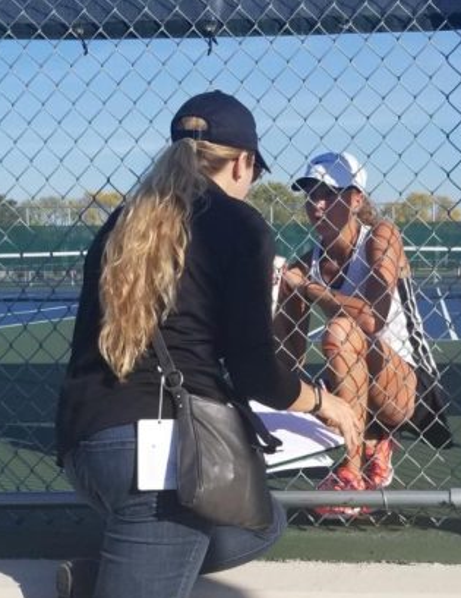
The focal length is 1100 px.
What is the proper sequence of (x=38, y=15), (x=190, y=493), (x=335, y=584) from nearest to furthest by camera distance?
(x=190, y=493) < (x=335, y=584) < (x=38, y=15)

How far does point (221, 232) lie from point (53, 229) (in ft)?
20.4

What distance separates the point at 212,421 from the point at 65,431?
0.33 metres

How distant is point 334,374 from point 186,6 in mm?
1351

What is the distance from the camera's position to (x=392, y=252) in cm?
406

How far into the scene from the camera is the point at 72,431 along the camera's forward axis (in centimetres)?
243

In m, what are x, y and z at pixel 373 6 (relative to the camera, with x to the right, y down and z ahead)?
(0.42, -0.85, 3.26)

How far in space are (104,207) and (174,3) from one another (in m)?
0.64

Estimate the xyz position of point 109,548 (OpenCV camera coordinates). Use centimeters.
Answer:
(-26, 55, 242)

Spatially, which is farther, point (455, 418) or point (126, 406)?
point (455, 418)

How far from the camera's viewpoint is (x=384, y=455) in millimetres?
4145

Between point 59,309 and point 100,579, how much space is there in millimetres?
16303

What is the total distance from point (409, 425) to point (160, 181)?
236 cm

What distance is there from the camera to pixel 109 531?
2.43 m

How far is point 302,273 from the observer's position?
13.7 feet

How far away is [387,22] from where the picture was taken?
3275 millimetres

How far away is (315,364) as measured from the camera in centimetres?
909

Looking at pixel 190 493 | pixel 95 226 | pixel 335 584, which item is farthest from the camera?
pixel 95 226

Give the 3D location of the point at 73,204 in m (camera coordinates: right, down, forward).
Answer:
(-0.55, -0.33, 3.96)

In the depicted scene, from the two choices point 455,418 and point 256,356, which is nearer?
point 256,356

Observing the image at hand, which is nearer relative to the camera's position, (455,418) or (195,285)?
(195,285)

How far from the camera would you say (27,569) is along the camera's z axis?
299 cm

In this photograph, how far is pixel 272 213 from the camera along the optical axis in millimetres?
4021
